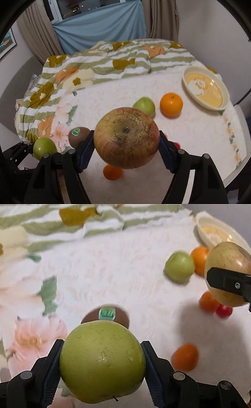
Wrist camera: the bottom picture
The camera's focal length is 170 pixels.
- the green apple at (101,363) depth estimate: 8.0 centimeters
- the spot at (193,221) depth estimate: 45.4 centimeters
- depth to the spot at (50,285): 24.3 centimeters
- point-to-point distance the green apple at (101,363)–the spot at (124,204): 91.8 centimeters
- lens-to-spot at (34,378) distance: 6.9 centimeters
